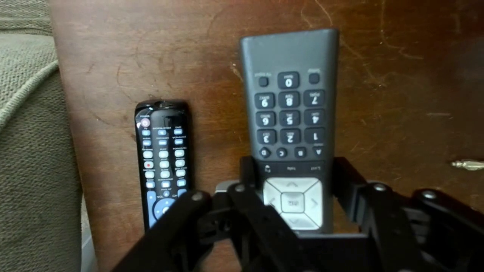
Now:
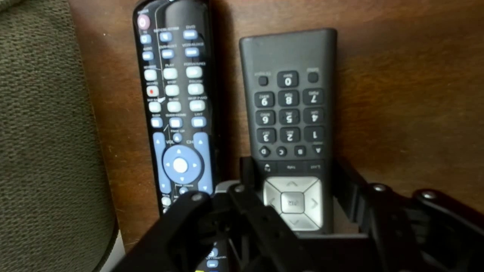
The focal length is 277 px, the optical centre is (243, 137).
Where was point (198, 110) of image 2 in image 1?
[181, 175]
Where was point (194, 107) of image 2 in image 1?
[179, 174]
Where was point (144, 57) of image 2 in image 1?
[144, 143]
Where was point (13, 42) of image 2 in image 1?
[29, 131]
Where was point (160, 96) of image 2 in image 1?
[154, 167]
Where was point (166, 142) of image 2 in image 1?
[157, 197]
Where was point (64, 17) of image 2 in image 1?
[55, 103]
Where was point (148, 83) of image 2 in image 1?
[145, 159]
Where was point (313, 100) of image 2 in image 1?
moved
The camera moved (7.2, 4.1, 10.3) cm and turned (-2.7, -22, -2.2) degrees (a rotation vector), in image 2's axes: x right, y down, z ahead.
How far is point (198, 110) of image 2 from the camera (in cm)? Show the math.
Match in image 1: (181, 175)
Lens distortion: small
Corrected for the turn = (181, 175) rotated by (2.7, 22, 2.2) degrees = (288, 161)
Parallax in x = 288 - 198 = 90 px
Pixels from centre = 288 - 243 = 45 px
Depth = (focal length * move right - pixels from centre * move ahead) / parallax = (277 * 7.2 - 45 * 10.3) / 90 = (1994.4 - 463.5) / 90 = 1530.9 / 90 = 17.0 cm
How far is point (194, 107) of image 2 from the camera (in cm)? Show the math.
Match in image 1: (179, 174)
Lens distortion: small
Corrected for the turn = (179, 174) rotated by (2.7, 22, 2.2) degrees = (286, 160)
Parallax in x = 286 - 194 = 92 px
Pixels from centre = 286 - 243 = 43 px
Depth = (focal length * move right - pixels from centre * move ahead) / parallax = (277 * 7.2 - 43 * 10.3) / 92 = (1994.4 - 442.9) / 92 = 1551.5 / 92 = 16.9 cm
